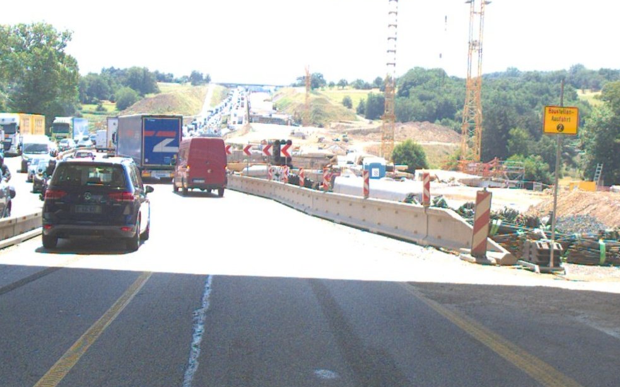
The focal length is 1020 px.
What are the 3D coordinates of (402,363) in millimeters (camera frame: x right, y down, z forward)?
(739, 1311, 8256)

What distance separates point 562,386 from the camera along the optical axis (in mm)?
7668

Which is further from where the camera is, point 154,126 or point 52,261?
point 154,126

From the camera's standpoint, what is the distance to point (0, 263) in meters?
15.9

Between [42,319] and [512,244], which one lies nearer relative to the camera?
[42,319]

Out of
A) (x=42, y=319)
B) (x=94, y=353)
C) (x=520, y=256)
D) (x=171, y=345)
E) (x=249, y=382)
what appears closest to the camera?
(x=249, y=382)

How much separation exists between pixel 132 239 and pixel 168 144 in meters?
45.2

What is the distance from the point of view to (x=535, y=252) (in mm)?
17450

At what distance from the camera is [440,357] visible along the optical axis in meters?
8.67

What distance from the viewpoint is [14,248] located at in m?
17.8

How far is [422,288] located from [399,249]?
6336 mm

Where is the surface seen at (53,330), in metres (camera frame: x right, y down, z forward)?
(-2.45, 1.25, 9.71)

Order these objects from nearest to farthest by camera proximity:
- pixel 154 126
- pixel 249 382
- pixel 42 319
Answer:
1. pixel 249 382
2. pixel 42 319
3. pixel 154 126

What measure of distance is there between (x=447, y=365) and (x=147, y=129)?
2176 inches

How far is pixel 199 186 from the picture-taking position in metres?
46.5

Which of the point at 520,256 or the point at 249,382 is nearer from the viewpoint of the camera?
the point at 249,382

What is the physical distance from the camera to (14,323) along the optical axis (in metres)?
9.94

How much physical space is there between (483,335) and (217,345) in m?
2.67

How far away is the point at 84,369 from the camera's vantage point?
781 centimetres

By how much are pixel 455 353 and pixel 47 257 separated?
1045cm

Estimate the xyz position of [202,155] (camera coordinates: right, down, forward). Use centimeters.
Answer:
(-491, -167, 4647)

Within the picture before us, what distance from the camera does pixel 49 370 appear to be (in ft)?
24.9

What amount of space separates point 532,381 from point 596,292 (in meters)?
6.58
